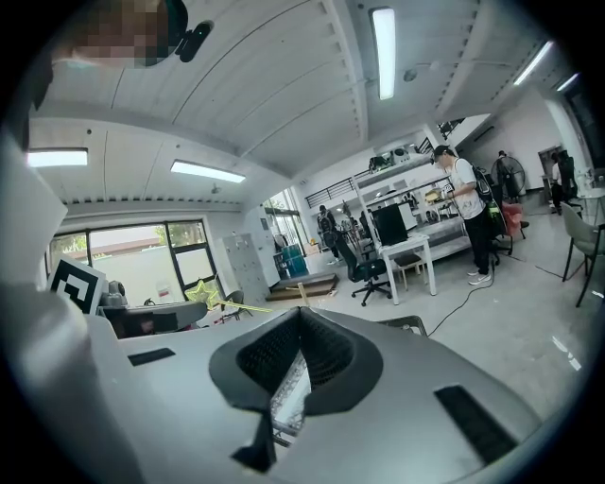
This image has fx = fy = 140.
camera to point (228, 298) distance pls 8.3 ft.
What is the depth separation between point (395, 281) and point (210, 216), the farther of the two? 3.8 ft.
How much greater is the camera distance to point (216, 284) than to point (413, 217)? 4.1 ft.
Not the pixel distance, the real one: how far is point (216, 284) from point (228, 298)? 3.3 ft.
